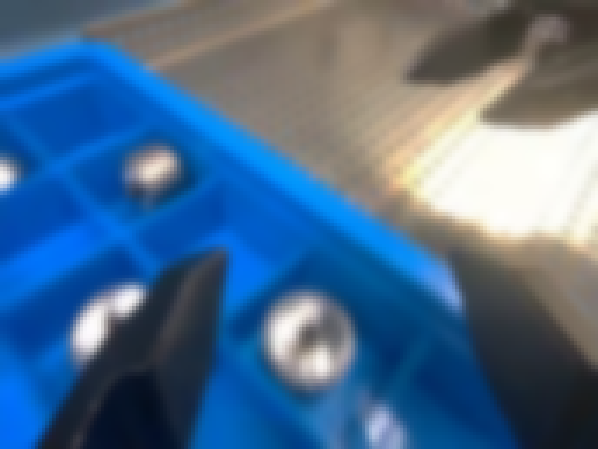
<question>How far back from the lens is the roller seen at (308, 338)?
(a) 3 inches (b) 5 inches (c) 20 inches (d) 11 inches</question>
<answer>(b) 5 inches</answer>
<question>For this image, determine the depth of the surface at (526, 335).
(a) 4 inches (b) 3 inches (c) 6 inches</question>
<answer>(b) 3 inches</answer>
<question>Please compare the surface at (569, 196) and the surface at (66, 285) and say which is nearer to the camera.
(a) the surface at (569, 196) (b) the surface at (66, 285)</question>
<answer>(b) the surface at (66, 285)</answer>
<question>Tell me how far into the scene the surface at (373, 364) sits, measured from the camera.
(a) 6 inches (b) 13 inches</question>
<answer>(a) 6 inches</answer>
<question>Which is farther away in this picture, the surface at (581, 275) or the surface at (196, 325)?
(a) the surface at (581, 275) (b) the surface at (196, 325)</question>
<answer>(a) the surface at (581, 275)</answer>
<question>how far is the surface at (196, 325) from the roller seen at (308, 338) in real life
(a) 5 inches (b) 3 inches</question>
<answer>(b) 3 inches</answer>
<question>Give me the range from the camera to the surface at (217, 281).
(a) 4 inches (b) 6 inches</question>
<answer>(a) 4 inches</answer>
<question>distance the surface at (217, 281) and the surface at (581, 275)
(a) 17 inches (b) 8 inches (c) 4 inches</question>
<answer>(b) 8 inches</answer>
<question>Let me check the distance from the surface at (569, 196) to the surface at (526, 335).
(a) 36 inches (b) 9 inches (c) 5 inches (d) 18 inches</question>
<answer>(b) 9 inches</answer>
